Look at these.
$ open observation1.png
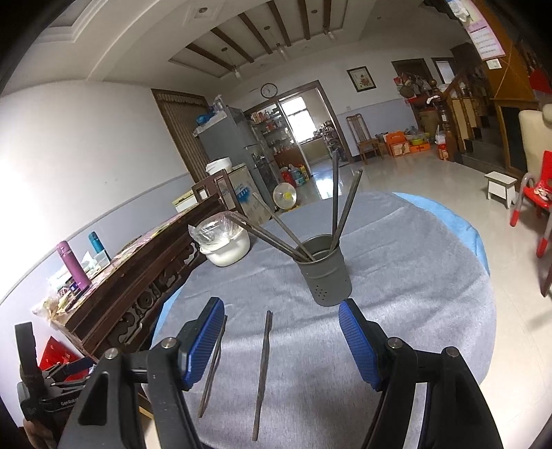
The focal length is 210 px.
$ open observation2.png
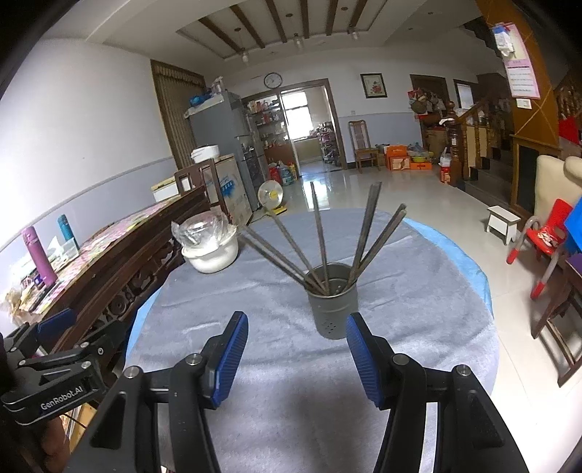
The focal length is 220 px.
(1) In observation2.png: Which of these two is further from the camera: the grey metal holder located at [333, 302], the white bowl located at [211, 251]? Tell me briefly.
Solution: The more distant is the white bowl.
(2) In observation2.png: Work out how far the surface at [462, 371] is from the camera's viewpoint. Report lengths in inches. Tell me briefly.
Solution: About 2.5 inches from the camera.
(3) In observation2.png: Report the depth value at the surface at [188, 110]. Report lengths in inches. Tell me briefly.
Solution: The depth is 91.8 inches.
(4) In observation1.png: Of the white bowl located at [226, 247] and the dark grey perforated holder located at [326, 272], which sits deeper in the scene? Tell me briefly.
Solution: Probably the white bowl.
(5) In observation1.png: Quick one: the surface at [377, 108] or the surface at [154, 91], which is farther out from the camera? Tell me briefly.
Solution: The surface at [377, 108] is more distant.
